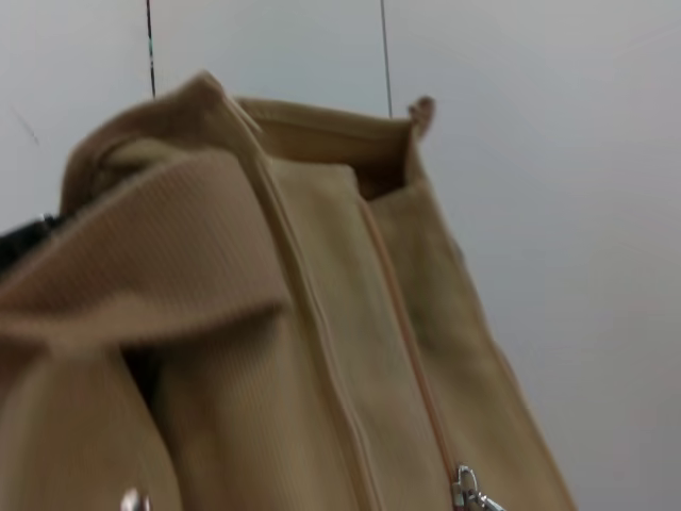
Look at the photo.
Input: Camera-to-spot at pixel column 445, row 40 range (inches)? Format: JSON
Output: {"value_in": 23.2}
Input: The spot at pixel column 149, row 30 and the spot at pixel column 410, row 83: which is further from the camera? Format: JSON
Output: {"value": "spot at pixel column 149, row 30"}
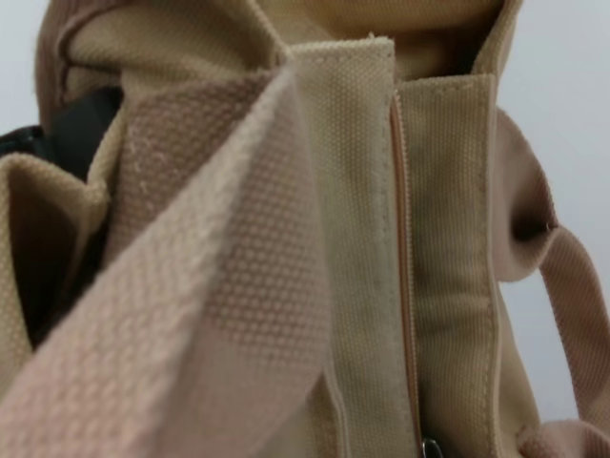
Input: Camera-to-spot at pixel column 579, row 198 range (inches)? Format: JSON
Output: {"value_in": 19.4}
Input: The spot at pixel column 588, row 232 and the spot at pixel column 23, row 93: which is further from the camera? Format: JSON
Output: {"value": "spot at pixel column 23, row 93"}
